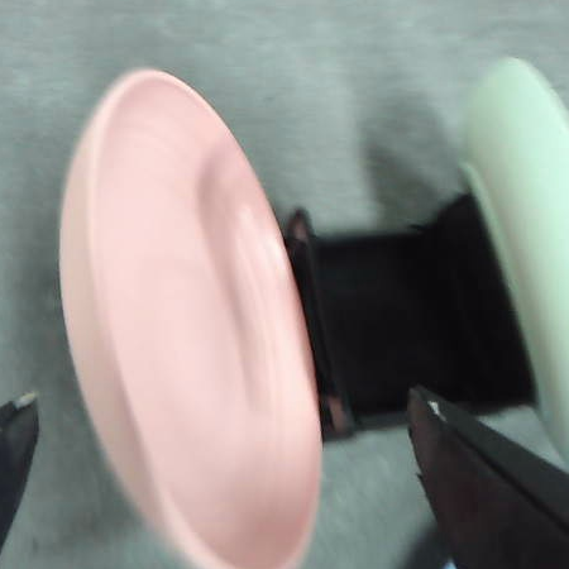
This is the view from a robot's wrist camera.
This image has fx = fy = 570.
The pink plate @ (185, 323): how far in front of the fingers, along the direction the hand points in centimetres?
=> Close to 13 cm.
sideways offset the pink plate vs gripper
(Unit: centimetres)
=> Close to 2 cm left.
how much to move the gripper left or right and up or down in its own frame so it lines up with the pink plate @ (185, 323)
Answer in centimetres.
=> It's 2 cm left and 4 cm down in the gripper's frame.
